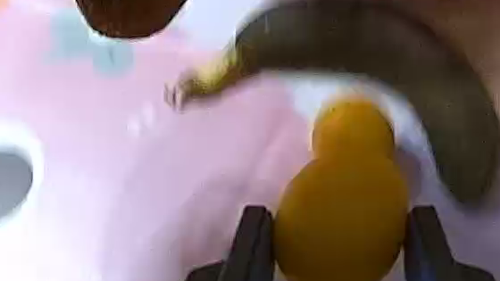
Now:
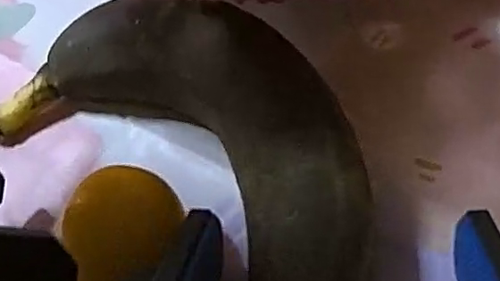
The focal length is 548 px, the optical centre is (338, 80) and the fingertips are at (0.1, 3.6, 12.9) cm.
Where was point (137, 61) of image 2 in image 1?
[326, 38]
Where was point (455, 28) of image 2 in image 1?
out of view
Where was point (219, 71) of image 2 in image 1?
[395, 43]
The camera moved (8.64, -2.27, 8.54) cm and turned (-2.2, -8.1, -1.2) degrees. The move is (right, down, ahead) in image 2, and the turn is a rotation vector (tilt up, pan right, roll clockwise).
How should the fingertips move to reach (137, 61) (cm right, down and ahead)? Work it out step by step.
Match in image 1: (326, 38)
Lens distortion: small
Without the rotation = (326, 38) rotated by (2.2, 8.1, 1.2) degrees = (405, 17)
Disparity in x = 405 − 137 = 268 px
Pixels from centre = 405 − 338 = 67 px
Depth = (focal length × move right − pixels from centre × move ahead) ÷ disparity = (548 × 8.64 − 67 × 8.54) ÷ 268 = (4734.72 − 572.18) ÷ 268 = 4162.54 ÷ 268 = 15.5 cm
Right of the camera ≈ -6.0 cm
Down from the camera ≈ -0.6 cm
From the fingertips = (right, down, depth) − fingertips = (-6.0, -0.6, 15.5) − (0.1, 3.6, 12.9) = (-6.1, -4.2, 2.6) cm
If I closed now, would that point be between the fingertips? no
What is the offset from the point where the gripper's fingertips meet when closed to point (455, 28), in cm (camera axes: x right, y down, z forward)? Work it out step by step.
Match in image 1: out of view, so can't triangulate
Depth by eye ≈ 17.4 cm
Right of the camera = (x − centre x) × depth ÷ focal length = (455 − 338) × 17.4 ÷ 548 = 3.7 cm
Down from the camera = (y − centre y) × depth ÷ focal length = (28 − 80) × 17.4 ÷ 548 = -1.7 cm
From the fingertips = (right, down, depth) − fingertips = (3.7, -1.7, 17.4) − (0.1, 3.6, 12.9) = (3.6, -5.3, 4.5) cm
If I closed now, would that point be between the fingertips? no
